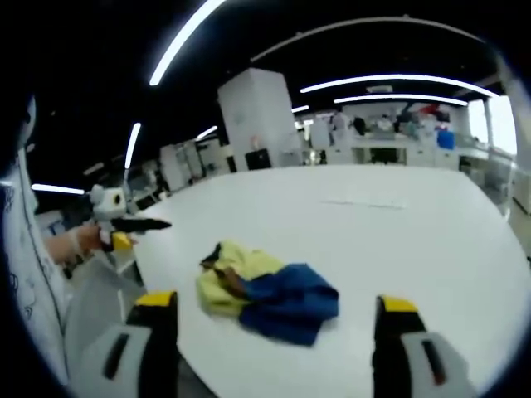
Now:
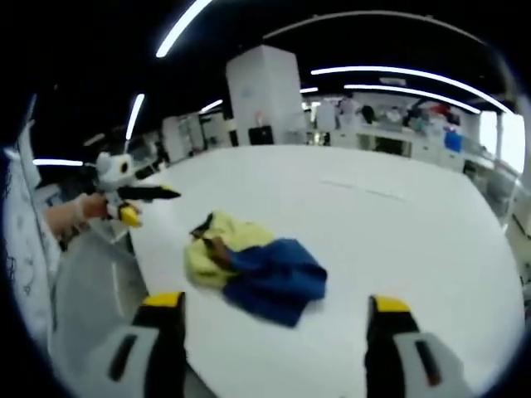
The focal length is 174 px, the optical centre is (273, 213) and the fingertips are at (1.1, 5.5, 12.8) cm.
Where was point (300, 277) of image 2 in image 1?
[313, 299]
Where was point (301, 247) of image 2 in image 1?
[312, 270]
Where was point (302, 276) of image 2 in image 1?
[315, 298]
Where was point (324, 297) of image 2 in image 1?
[338, 315]
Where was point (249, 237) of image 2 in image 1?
[259, 265]
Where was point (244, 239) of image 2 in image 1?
[254, 267]
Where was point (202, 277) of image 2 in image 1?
[216, 306]
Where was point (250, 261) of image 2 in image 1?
[263, 289]
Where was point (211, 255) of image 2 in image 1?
[223, 285]
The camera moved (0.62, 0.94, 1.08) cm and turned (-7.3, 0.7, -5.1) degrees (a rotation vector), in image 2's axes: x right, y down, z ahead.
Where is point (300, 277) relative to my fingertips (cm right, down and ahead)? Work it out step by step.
In image 1: (313, 299)
Lens distortion: too large to triangulate
Depth ≈ 21.1 cm
Right of the camera ≈ 3.5 cm
Down from the camera ≈ 8.2 cm
From the fingertips = (right, down, depth) − fingertips = (3.5, 8.2, 21.1) − (1.1, 5.5, 12.8) = (2.4, 2.7, 8.3) cm
Is that point where the fingertips would close? no
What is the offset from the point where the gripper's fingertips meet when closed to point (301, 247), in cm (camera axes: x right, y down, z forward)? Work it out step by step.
In image 1: (312, 270)
Lens distortion: small
Without the rotation = (312, 270) rotated by (7.3, -0.7, 5.1) degrees = (304, 249)
Disparity in x = 304 − 301 = 3 px, too small to triangulate
Depth ≈ 25.7 cm
Right of the camera ≈ 4.3 cm
Down from the camera ≈ 5.1 cm
From the fingertips = (right, down, depth) − fingertips = (4.3, 5.1, 25.7) − (1.1, 5.5, 12.8) = (3.2, -0.4, 12.9) cm
Is that point where the fingertips would close? no
